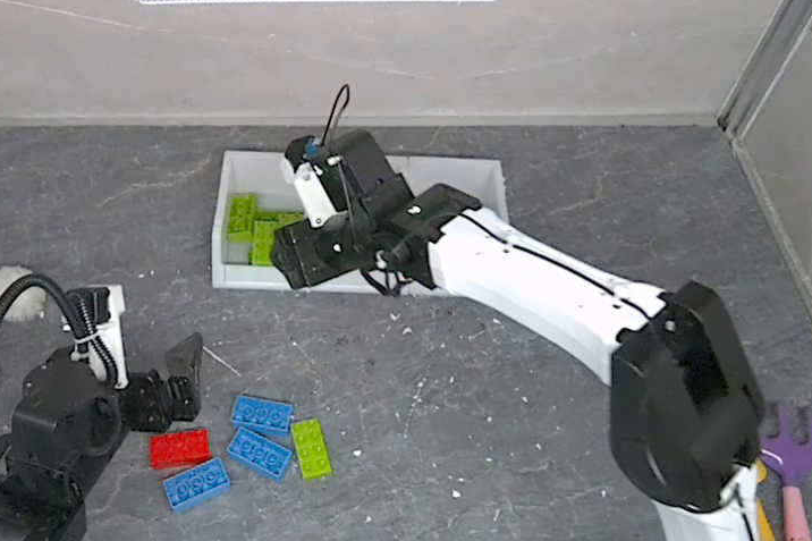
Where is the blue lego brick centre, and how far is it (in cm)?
(252, 450), 89.2 cm
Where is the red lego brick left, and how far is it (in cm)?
(168, 449), 89.3 cm
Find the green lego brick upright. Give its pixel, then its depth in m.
(313, 451), 0.904 m
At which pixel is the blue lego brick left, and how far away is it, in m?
(185, 491), 0.872 m
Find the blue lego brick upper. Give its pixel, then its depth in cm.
(276, 417), 91.9 cm
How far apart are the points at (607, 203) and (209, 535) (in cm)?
68.4
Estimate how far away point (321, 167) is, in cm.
75.1
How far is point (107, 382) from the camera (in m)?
0.70
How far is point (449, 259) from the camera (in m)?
0.67
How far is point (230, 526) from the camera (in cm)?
86.4
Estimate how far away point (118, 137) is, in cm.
122.2
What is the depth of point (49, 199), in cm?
114.8
